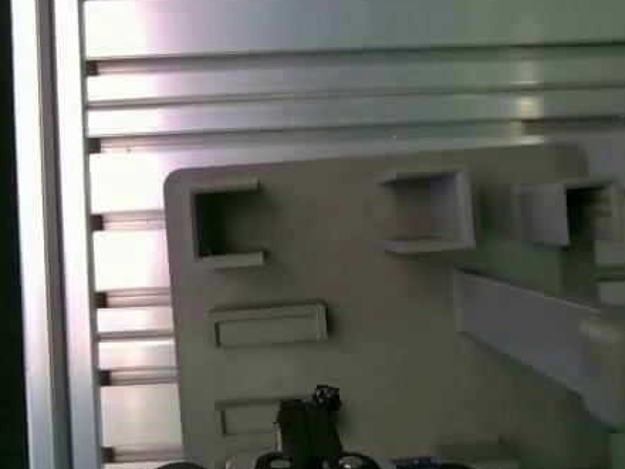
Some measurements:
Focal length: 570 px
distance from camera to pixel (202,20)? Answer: ~0.282 meters
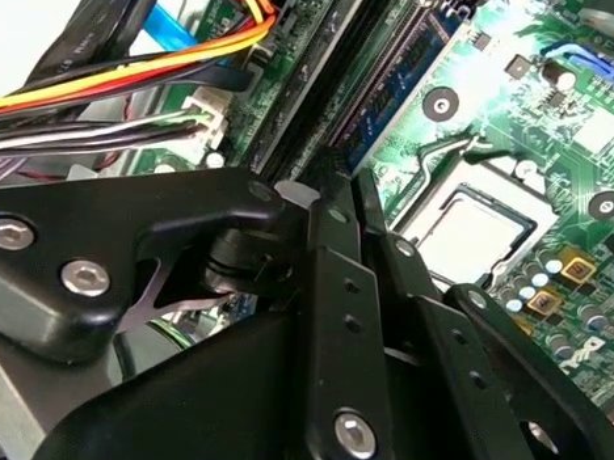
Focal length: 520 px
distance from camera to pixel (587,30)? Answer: ~0.157 meters
